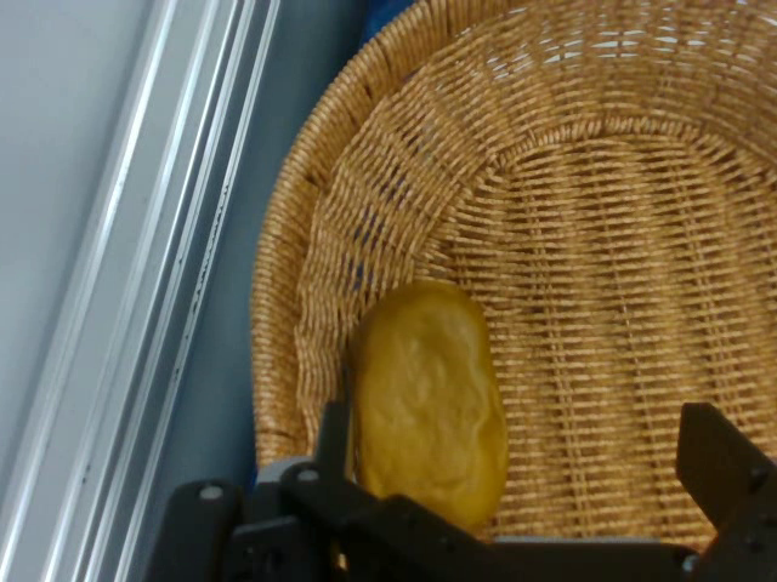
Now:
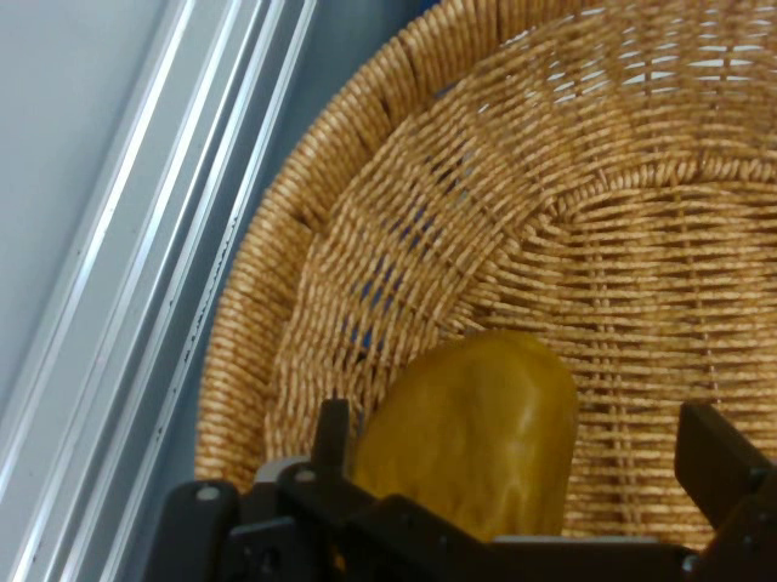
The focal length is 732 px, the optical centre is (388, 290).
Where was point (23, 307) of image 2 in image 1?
[54, 271]
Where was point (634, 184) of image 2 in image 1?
[556, 141]
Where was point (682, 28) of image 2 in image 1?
[585, 19]
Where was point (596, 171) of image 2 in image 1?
[527, 132]
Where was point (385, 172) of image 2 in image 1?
[368, 141]
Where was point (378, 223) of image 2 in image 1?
[364, 180]
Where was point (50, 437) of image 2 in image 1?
[89, 378]
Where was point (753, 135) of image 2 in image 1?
[642, 98]
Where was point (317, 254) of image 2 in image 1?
[322, 205]
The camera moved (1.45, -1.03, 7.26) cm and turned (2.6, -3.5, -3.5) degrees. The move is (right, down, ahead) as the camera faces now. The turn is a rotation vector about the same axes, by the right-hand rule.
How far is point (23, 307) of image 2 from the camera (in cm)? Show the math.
In image 1: (54, 271)
Lens distortion: small
With the camera's turn undone = (54, 271) rotated by (-2.6, 3.5, 3.5) degrees = (108, 286)
Shift in x = 108 − 23 = 85 px
Pixels from centre = 108 − 388 = -280 px
Depth = (focal length × move right − pixels from centre × move ahead) ÷ shift = (732 × 1.45 − (-280) × 7.26) ÷ 85 = (1061.4 − (-2032.8)) ÷ 85 = 3094.2 ÷ 85 = 36.4 cm
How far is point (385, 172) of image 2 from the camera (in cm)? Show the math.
In image 1: (368, 141)
Lens distortion: small
With the camera's turn undone = (368, 141) rotated by (-2.6, 3.5, 3.5) degrees = (421, 176)
Shift in x = 421 − 385 = 36 px
Pixels from centre = 421 − 388 = 33 px
Depth = (focal length × move right − pixels from centre × move ahead) ÷ shift = (732 × 1.45 − 33 × 7.26) ÷ 36 = (1061.4 − 239.58) ÷ 36 = 821.82 ÷ 36 = 22.8 cm
